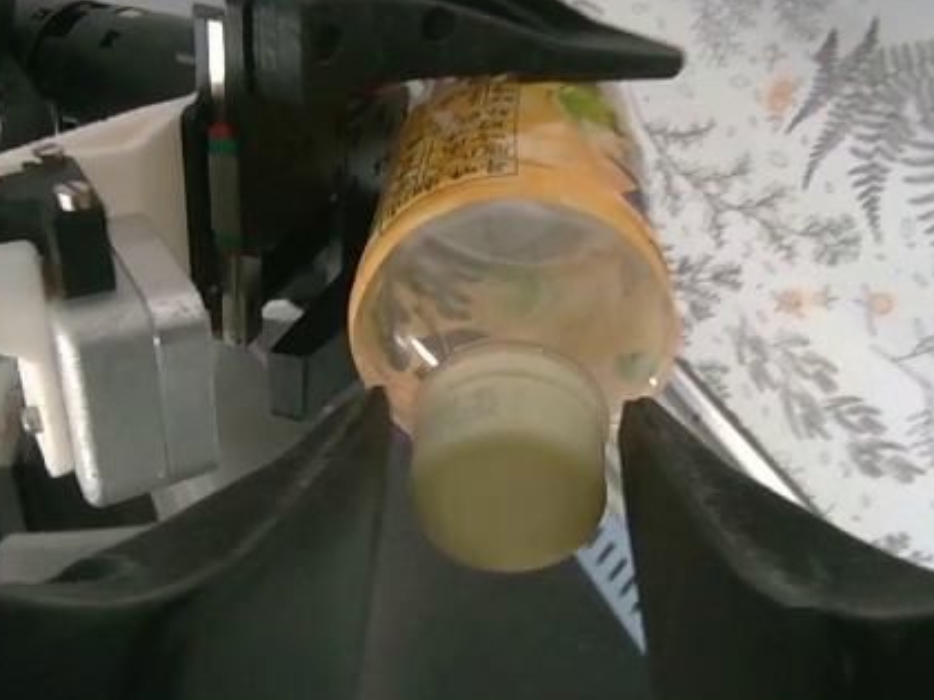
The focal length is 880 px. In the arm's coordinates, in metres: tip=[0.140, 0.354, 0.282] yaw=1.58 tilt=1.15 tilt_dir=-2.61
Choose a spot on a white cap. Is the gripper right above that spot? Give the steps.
White cap: pixel (510, 416)
Spot straight below the gripper: (501, 408)
Gap right in the picture ≈ 0.019 m
Gap up in the picture ≈ 0.001 m
Picture right, in the arm's axes = (cos(yaw), sin(yaw)) = (cos(1.58), sin(1.58)) = (-0.009, 1.000)
Picture up, in the arm's axes = (-sin(yaw), cos(yaw)) = (-1.000, -0.009)
Move = gap right × picture right + gap up × picture up = 0.019 × (-0.009, 1.000) + 0.001 × (-1.000, -0.009) = (-0.001, 0.019) m
Goal = tip + move = (0.140, 0.354) + (-0.001, 0.019) = (0.139, 0.373) m
Length of the move = √((-0.001)² + 0.019²) = 0.019 m
Lined up (within 0.02 m)? 0.019 < 0.02, so yes
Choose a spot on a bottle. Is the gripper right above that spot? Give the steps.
Bottle: pixel (510, 301)
Spot straight below the gripper: (501, 408)
Gap right in the picture ≈ 0.001 m
Gap up in the picture ≈ 0.018 m
Picture right, in the arm's axes = (cos(yaw), sin(yaw)) = (cos(1.58), sin(1.58)) = (-0.009, 1.000)
Picture up, in the arm's axes = (-sin(yaw), cos(yaw)) = (-1.000, -0.009)
Move = gap right × picture right + gap up × picture up = 0.001 × (-0.009, 1.000) + 0.018 × (-1.000, -0.009) = (-0.018, 0.001) m
Goal = tip + move = (0.140, 0.354) + (-0.018, 0.001) = (0.122, 0.355) m
Length of the move = √((-0.018)² + 0.001²) = 0.018 m
Lined up (within 0.02 m)? 0.018 < 0.02, so yes
